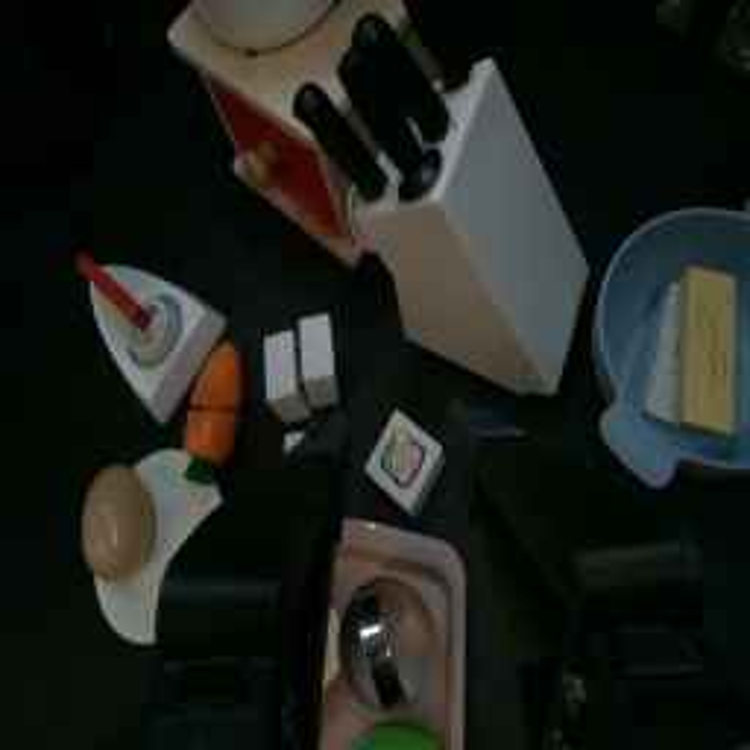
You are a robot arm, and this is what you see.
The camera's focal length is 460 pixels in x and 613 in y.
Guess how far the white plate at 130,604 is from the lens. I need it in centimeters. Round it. About 33 centimeters from the camera.
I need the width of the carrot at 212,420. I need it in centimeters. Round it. Somewhere near 4 centimeters.
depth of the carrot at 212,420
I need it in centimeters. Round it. It's 33 centimeters away.
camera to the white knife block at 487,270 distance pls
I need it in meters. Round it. The camera is 0.25 meters from the white knife block at 487,270.
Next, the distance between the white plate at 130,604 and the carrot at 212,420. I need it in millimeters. Around 117 millimeters.
